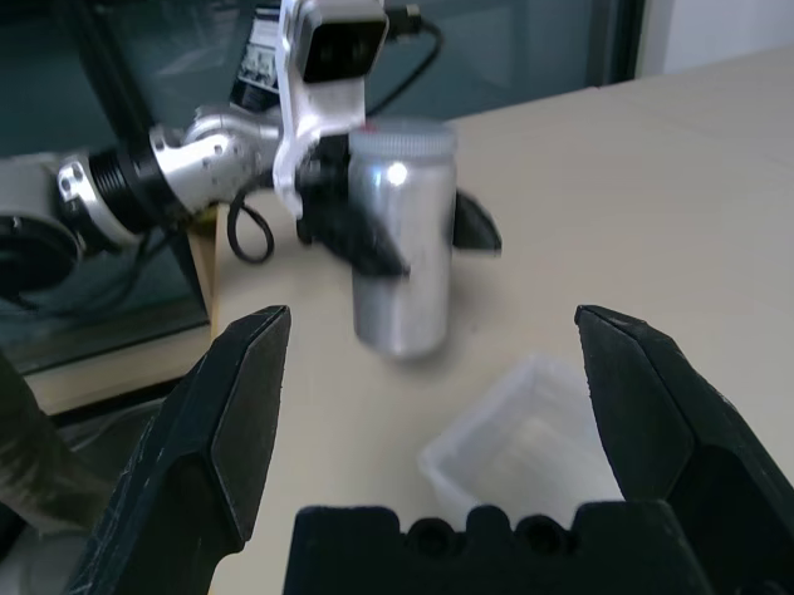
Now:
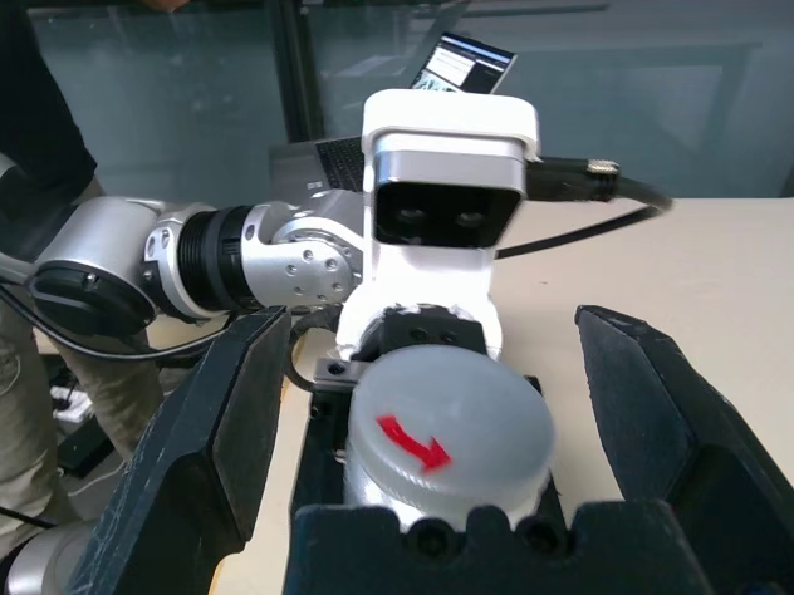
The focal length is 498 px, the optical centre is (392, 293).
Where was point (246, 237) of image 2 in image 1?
[158, 149]
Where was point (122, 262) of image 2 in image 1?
[37, 208]
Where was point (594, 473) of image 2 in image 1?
[497, 306]
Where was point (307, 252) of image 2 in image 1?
[216, 147]
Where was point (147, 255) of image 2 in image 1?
[64, 192]
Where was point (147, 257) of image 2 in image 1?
[65, 194]
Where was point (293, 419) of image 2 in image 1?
hidden
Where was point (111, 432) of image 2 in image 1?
[15, 504]
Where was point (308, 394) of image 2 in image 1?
hidden
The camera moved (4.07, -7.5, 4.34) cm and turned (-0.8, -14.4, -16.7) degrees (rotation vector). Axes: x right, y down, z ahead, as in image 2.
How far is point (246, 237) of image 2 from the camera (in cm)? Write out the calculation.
In image 1: (158, 149)
Lens distortion: small
Corrected for the turn = (158, 149) rotated by (0.8, 14.4, 16.7) degrees = (342, 112)
Shift in y = 112 - 237 = -125 px
Pixels from centre = 112 - 293 = -181 px
Depth = (focal length * move down - pixels from centre * move ahead) / shift = (498 * (-7.5) - (-181) * 4.34) / (-125) = (-3735 - (-785.54)) / (-125) = -2949.46 / (-125) = 23.6 cm
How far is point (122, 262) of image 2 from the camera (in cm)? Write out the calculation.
In image 1: (37, 208)
Lens distortion: small
Corrected for the turn = (37, 208) rotated by (0.8, 14.4, 16.7) degrees = (232, 141)
Shift in y = 141 - 262 = -121 px
Pixels from centre = 141 - 293 = -152 px
Depth = (focal length * move down - pixels from centre * move ahead) / shift = (498 * (-7.5) - (-152) * 4.34) / (-121) = (-3735 - (-659.68)) / (-121) = -3075.32 / (-121) = 25.4 cm
